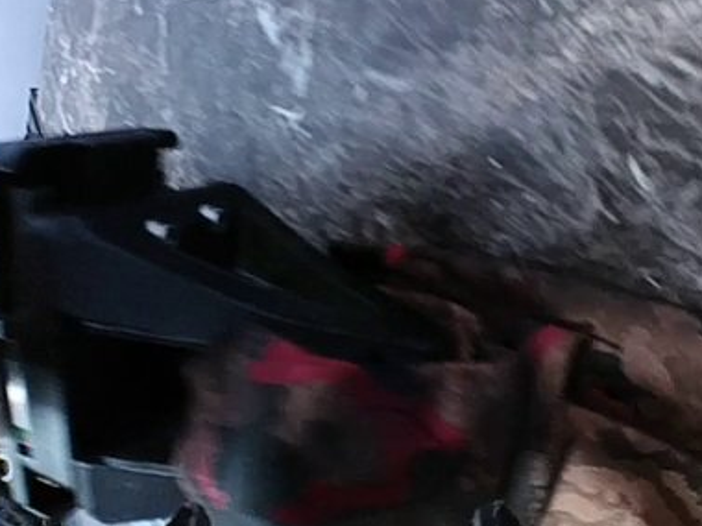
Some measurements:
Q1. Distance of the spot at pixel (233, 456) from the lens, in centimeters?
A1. 10.5

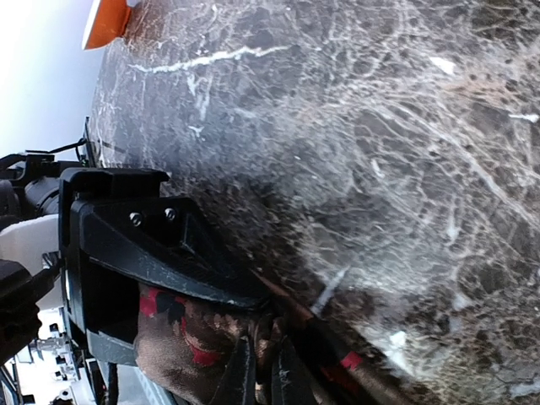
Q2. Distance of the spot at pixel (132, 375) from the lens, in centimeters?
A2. 30.0

